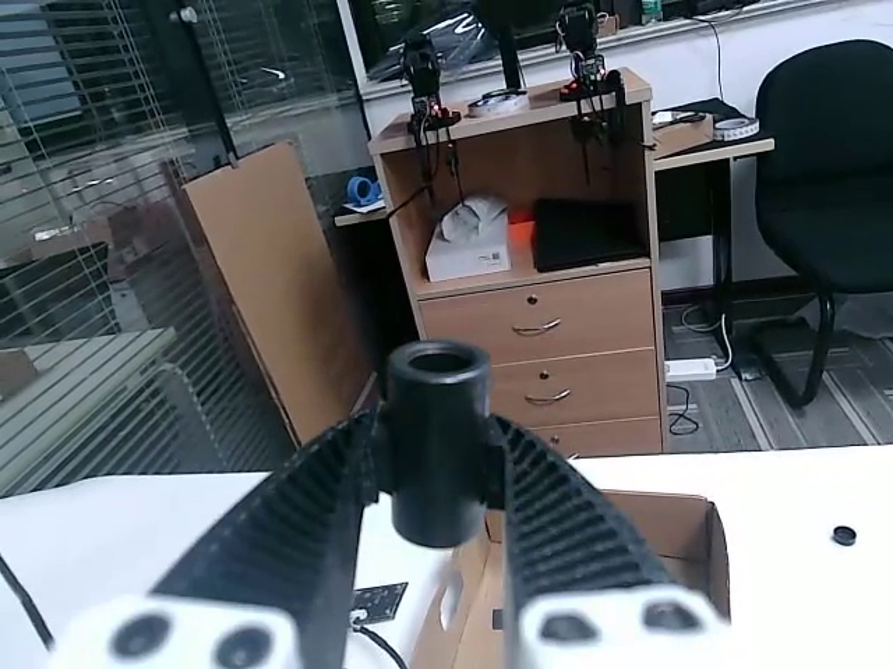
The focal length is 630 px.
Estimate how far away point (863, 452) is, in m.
0.61
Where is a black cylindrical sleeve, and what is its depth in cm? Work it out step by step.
Location: (440, 481)
Edges: (436, 342), (436, 547)
Size in the image = 547 - 342 = 205 px
Physical size: about 4.5 cm
Distance = focal length * physical size / size in the image = 630 * 4.5 / 205 = 13.8 cm
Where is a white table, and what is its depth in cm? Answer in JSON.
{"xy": [127, 535], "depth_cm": 69.5}
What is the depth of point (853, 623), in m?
0.45
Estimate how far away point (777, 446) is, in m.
2.05
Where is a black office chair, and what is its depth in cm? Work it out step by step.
Location: (830, 155)
Edges: (823, 46), (823, 367)
Size in the image = 367 - 46 = 321 px
Physical size: about 107.4 cm
Distance = focal length * physical size / size in the image = 630 * 107.4 / 321 = 210.8 cm
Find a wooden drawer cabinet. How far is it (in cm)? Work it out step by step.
Location: (537, 321)
Edges: (427, 336), (650, 306)
Size in the image = sqrt((650 - 427)^2 + (336 - 306)^2) = 225 px
Physical size: about 56.3 cm
Distance = focal length * physical size / size in the image = 630 * 56.3 / 225 = 157.6 cm
